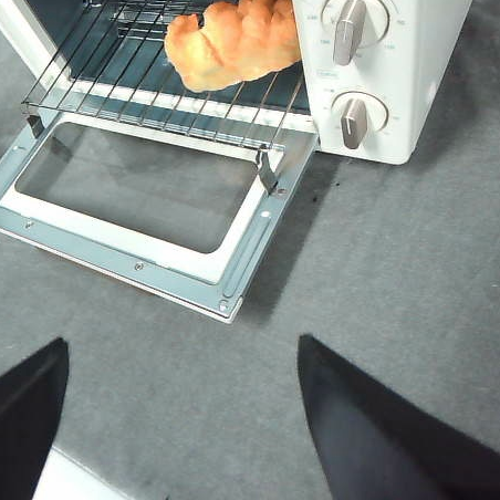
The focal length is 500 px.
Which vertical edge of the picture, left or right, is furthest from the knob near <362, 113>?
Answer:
left
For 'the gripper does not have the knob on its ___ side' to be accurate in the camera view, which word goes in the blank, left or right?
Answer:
left
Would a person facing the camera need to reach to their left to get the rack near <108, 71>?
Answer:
no
